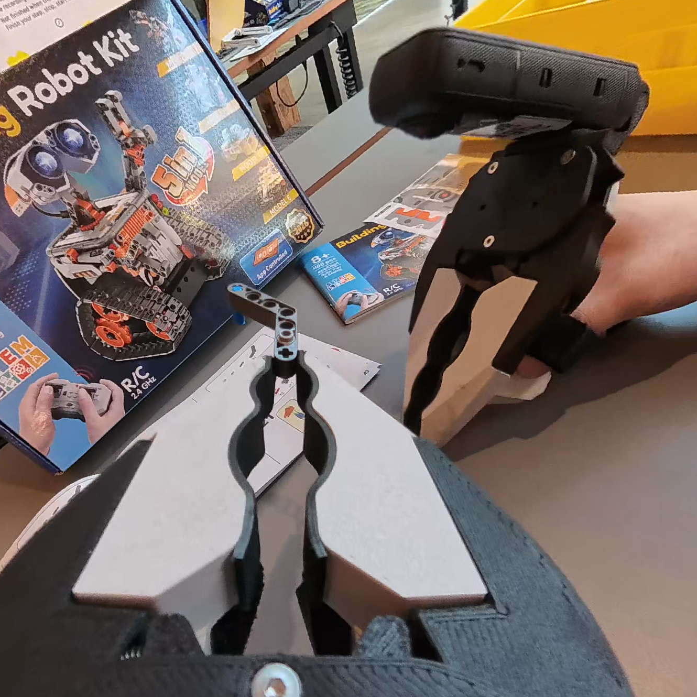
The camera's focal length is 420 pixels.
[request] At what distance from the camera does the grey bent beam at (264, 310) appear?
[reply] About 15.3 cm.
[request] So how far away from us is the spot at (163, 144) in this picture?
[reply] About 33.5 cm.
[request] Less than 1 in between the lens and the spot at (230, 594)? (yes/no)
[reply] No.
